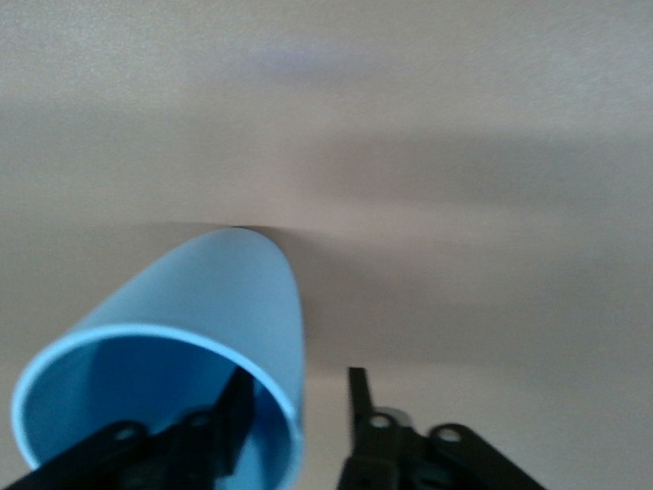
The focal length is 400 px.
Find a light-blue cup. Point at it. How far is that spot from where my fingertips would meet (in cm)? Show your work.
Where the fingertips would meet: pixel (303, 390), depth ≈ 16.4 cm
Light-blue cup: pixel (214, 308), depth ≈ 10.9 cm
Forward = object depth − fingertip depth = 10.9 − 16.4 = -5.5 cm
Right of the fingertips ≈ -2.1 cm
Down from the fingertips ≈ -4.3 cm
Distance = √(forward² + right² + down²) = √((-5.5)² + (-2.1)² + (-4.3)²) = 7.3 cm
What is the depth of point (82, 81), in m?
0.175
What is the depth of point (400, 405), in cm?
23.5
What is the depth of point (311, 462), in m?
0.252
